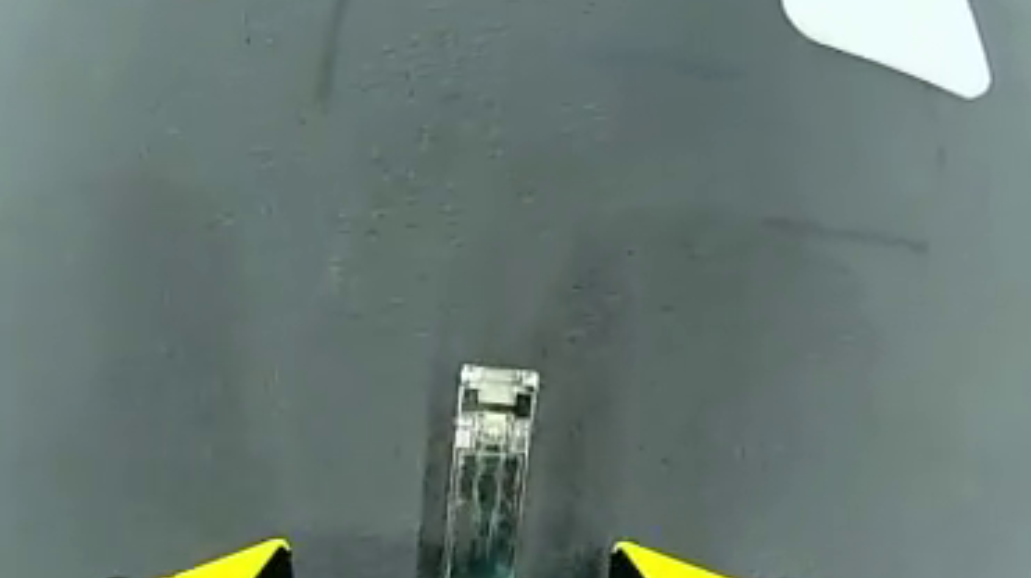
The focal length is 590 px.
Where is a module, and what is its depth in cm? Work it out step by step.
Pixel: (490, 507)
Opposite edges: (445, 500), (525, 509)
Span in pixels = √((525 − 445)² + (509 − 500)²) = 81 px
Actual span ≈ 1.6 cm
Distance from the camera = focal length × actual span ÷ span in pixels = 590 × 1.6 ÷ 81 = 11.7 cm
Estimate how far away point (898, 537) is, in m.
0.11
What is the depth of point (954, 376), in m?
0.11
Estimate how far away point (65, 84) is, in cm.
12.1
